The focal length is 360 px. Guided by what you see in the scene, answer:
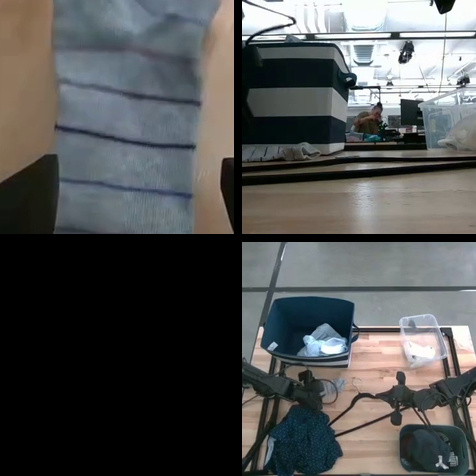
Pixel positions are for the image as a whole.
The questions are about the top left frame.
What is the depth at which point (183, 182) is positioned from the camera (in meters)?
0.193

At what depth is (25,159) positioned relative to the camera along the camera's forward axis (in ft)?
0.723

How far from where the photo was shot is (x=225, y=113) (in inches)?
8.70

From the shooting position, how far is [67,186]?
0.194m

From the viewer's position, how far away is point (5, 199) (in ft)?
0.249

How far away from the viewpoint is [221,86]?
0.740 ft

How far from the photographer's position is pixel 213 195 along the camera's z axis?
0.208 meters

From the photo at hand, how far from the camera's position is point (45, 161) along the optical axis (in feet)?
0.339
